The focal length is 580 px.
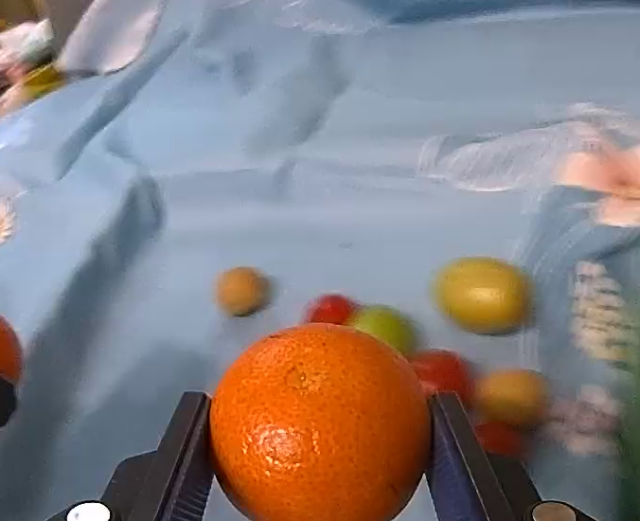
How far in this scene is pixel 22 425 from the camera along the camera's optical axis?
26.1 cm

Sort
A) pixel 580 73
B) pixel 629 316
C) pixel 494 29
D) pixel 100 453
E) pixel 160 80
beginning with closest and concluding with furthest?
pixel 629 316 < pixel 100 453 < pixel 580 73 < pixel 494 29 < pixel 160 80

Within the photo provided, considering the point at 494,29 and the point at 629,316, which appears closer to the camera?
the point at 629,316

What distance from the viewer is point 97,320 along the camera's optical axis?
323 mm

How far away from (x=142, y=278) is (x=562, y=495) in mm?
269

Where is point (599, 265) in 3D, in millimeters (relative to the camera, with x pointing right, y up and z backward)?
(120, -2, -231)

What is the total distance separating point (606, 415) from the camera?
7.07 inches

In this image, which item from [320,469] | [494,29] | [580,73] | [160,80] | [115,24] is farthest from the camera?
[115,24]

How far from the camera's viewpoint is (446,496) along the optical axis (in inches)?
3.76

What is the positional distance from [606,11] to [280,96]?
32.4cm

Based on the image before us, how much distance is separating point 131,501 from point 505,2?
553 mm

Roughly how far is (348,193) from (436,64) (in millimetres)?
183

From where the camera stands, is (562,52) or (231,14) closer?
(562,52)

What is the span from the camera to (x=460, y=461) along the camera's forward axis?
0.303 feet

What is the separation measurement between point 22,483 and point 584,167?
329mm

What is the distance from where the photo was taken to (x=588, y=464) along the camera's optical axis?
0.562ft

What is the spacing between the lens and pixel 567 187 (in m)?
0.274

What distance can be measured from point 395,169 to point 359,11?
0.297 meters

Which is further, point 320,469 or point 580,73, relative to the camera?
point 580,73

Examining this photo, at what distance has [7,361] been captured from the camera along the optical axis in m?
0.167

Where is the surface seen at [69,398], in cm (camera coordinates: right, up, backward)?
(-13.5, -7.4, -28.8)

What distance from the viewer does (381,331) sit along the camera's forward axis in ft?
0.802

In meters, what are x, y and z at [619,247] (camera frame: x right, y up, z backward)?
(0.134, 0.006, -0.236)
